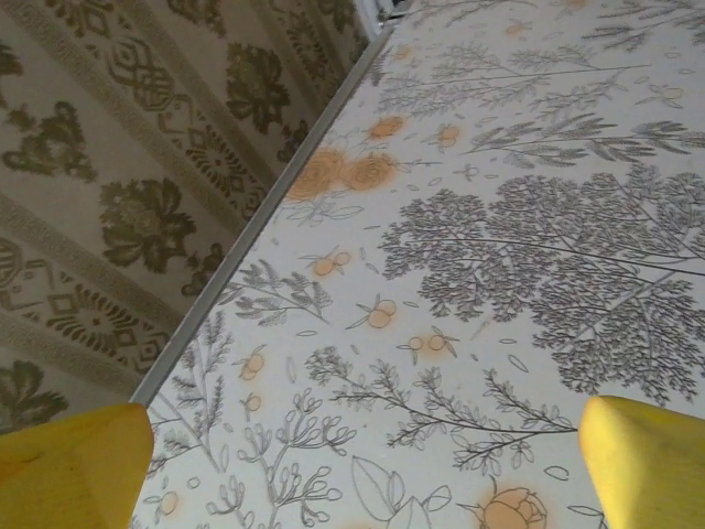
### Camera distance of the spot at pixel (423, 347) in cm? Roughly is fine.
~18 cm.

### camera distance: the spot at pixel (97, 349) less than the spot at pixel (465, 339)? True or false?
False.

### Depth estimate for the spot at pixel (93, 364), please. (in cm) Roughly is fine.
~28 cm.

### What is the Euclidean distance between the spot at pixel (120, 229) and the spot at pixel (567, 367) in cm? Roughly is fine.
~27 cm.

### Does the spot at pixel (567, 367) lie beyond 21 cm of the camera? True or false?
False.

